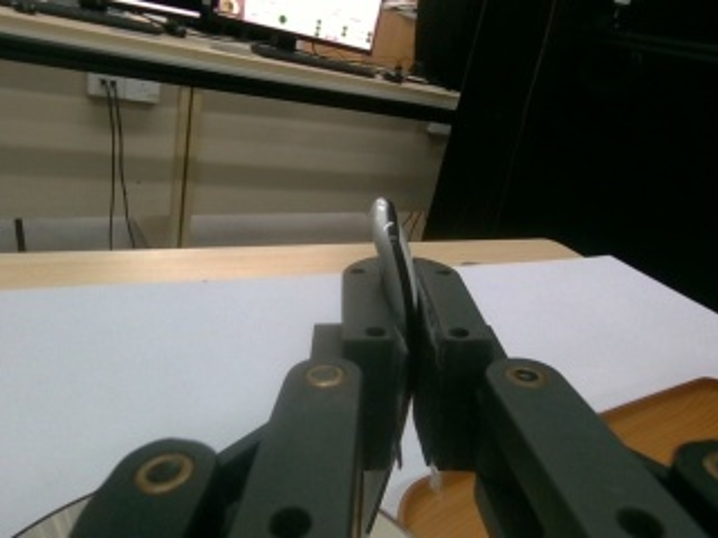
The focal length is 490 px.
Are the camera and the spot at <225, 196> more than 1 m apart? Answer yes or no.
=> yes
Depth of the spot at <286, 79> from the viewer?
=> 1.11 m
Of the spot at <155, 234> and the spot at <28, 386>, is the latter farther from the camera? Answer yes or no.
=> no
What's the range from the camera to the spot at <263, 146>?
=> 1.55 m
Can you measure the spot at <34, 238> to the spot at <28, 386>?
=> 1.26 m
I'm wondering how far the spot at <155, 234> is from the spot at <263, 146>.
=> 0.43 m
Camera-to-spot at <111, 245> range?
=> 1.42 m
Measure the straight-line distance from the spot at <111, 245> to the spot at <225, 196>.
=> 0.37 m
